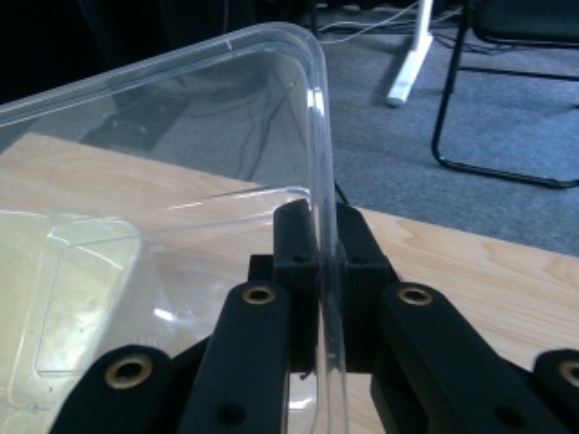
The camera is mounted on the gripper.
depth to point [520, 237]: 42.7 in
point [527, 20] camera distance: 36.1 in
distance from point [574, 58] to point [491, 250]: 63.0 in
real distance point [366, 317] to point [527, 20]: 43.2 in
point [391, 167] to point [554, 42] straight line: 20.7 in
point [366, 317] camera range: 3.1 in
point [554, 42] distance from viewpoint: 36.1 in
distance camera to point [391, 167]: 51.1 in
